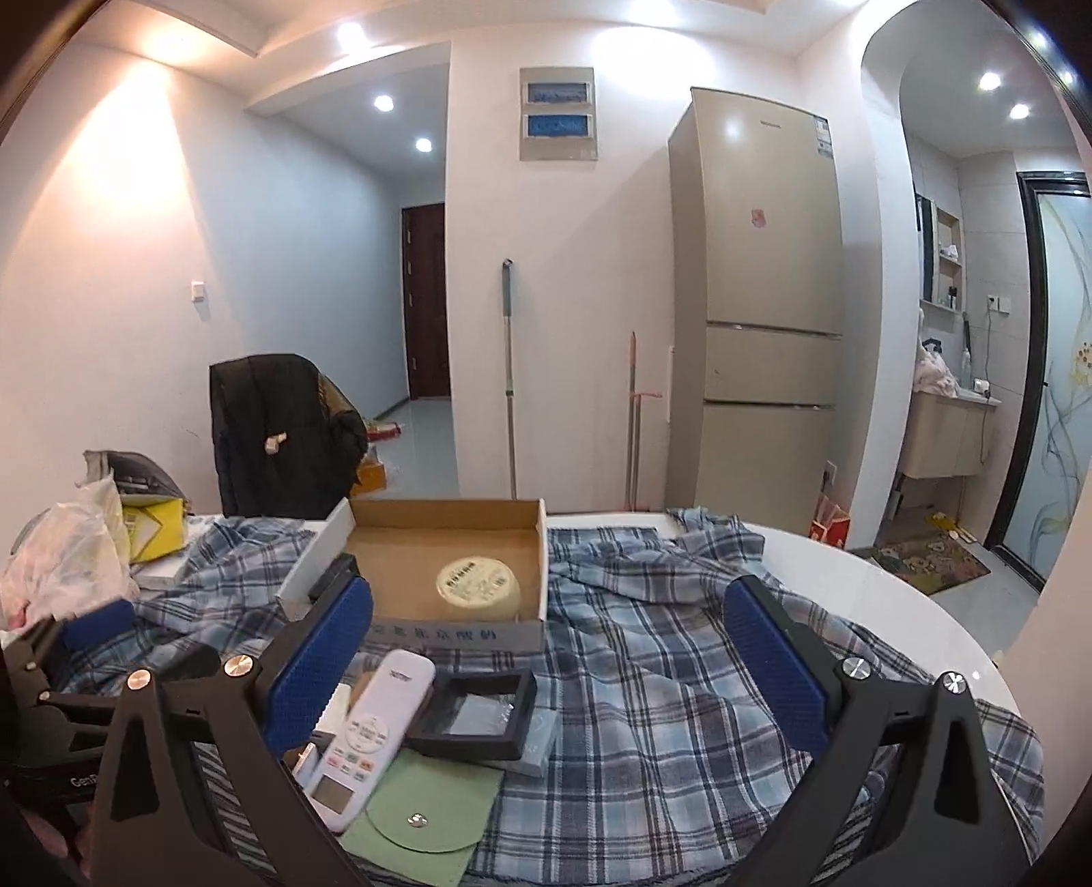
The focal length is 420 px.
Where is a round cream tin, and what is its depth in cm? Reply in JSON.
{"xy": [478, 585], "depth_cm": 32.8}
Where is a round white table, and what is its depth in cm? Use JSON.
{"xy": [888, 615], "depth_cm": 30.3}
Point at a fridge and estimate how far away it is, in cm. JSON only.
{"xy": [765, 301], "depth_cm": 111.6}
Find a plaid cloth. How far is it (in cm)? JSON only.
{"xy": [649, 683], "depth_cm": 27.2}
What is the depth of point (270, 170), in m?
1.709
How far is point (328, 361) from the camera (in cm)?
281.8
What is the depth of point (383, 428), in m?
3.276
